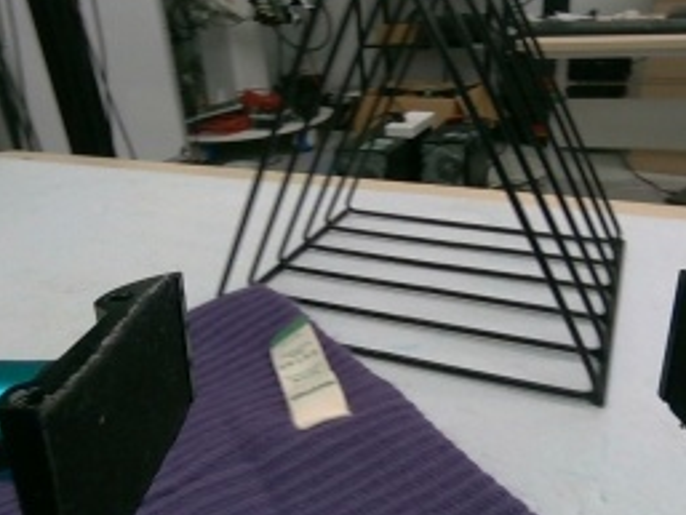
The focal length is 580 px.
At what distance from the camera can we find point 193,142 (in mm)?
2893

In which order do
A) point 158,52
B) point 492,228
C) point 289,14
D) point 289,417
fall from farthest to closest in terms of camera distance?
point 289,14 > point 158,52 > point 492,228 > point 289,417

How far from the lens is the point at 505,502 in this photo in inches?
6.41

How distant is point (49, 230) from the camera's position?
0.446 metres

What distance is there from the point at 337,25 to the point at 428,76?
59.4 cm

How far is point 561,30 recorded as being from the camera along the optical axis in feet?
4.541

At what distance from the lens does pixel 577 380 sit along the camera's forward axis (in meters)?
0.238

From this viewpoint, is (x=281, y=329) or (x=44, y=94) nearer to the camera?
(x=281, y=329)

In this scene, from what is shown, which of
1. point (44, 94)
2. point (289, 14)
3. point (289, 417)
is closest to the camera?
point (289, 417)

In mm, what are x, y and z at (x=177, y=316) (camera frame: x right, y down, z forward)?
(-27, 10, 97)

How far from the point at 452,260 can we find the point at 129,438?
289 millimetres

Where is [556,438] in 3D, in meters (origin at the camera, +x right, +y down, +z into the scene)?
(0.079, 0.067, 0.209)

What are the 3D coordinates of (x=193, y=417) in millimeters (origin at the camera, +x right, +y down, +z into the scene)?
(-53, 58, 209)

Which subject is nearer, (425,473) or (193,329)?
(425,473)

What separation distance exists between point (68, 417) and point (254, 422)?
14.2 centimetres

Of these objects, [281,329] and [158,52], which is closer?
[281,329]

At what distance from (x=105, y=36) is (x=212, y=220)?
2101 millimetres

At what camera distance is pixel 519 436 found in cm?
21.3

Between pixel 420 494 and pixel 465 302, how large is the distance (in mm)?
148

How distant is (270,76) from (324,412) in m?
3.507

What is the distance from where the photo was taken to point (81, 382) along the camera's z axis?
0.067 m

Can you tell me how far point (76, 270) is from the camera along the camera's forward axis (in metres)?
0.376

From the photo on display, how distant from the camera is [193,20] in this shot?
292.6 centimetres
